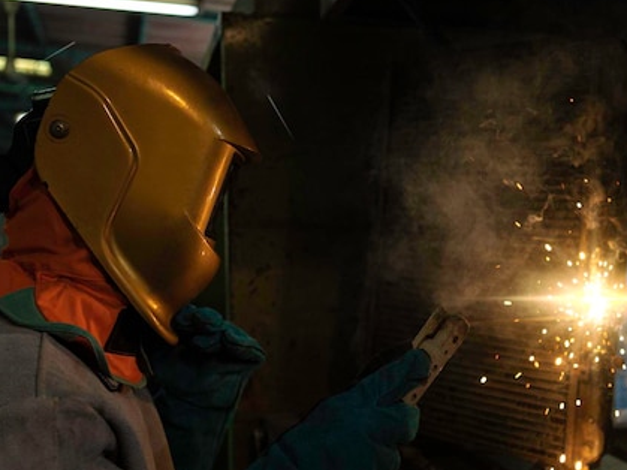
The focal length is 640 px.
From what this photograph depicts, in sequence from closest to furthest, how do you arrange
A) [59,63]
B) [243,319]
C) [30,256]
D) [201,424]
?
1. [30,256]
2. [201,424]
3. [243,319]
4. [59,63]

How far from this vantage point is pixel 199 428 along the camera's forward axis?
1.95 m

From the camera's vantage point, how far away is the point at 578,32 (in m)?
2.65

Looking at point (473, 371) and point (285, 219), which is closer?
point (473, 371)

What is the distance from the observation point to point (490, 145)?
2.23m

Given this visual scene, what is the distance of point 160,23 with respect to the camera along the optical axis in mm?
6854

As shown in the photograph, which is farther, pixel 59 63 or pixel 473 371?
pixel 59 63

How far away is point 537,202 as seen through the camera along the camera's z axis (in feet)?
6.73

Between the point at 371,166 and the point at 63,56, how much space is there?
728cm

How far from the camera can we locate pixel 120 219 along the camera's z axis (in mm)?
1423

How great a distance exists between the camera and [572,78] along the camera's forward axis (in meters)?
2.03

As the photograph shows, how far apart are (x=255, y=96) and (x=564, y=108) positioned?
4.17ft

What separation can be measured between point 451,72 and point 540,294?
0.95 metres

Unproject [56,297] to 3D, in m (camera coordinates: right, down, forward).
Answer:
(-0.52, 0.13, 1.35)

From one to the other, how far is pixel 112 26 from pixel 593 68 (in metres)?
6.13

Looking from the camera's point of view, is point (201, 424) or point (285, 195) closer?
point (201, 424)

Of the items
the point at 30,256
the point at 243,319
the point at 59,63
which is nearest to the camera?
the point at 30,256

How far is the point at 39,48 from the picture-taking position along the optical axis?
8441 mm

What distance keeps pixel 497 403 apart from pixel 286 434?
37.6 inches

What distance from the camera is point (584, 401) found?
6.43ft

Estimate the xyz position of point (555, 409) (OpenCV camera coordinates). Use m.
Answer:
(0.78, 0.56, 1.98)

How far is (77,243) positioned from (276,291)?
4.65 feet

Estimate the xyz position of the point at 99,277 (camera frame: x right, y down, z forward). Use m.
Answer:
(-0.46, 0.09, 1.42)
